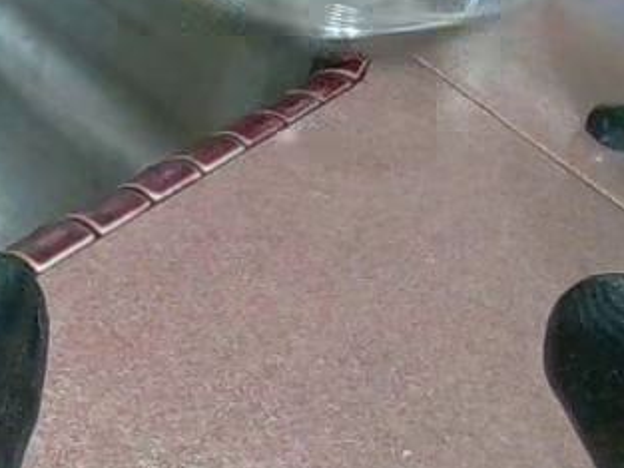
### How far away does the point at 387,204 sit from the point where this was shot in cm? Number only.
23.7

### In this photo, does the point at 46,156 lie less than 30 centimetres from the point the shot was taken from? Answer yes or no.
no

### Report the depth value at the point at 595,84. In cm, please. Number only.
33.1

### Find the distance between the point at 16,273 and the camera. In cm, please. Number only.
9.1

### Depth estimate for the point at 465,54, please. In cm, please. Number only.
31.2

